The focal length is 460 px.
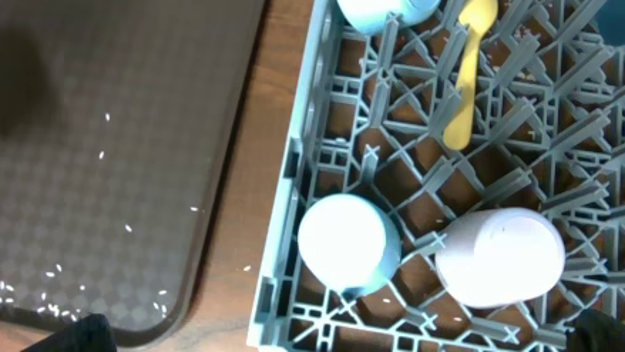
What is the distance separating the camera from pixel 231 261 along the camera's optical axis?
1.312ft

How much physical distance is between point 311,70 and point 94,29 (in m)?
0.255

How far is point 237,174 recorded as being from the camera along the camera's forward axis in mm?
417

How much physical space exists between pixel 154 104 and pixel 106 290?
17.0 centimetres

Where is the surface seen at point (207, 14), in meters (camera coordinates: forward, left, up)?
(0.454, 0.101, 0.156)

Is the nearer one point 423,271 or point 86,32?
point 423,271

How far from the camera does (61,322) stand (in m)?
0.394

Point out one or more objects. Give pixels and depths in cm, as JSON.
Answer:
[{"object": "brown tray", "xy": [80, 100], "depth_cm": 44.1}]

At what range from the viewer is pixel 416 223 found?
15.51 inches

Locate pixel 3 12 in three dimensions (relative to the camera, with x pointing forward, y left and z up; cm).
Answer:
(46.9, 30.4, 16.2)

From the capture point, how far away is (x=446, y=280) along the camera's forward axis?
0.343 metres

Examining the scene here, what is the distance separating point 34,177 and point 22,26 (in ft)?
0.512

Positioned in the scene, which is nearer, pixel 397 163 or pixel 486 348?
pixel 486 348

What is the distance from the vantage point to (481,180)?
0.398 meters

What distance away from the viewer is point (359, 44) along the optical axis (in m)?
0.436

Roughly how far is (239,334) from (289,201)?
0.469ft

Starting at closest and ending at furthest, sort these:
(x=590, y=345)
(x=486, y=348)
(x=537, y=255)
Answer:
1. (x=590, y=345)
2. (x=537, y=255)
3. (x=486, y=348)

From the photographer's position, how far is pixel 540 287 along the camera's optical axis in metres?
0.284
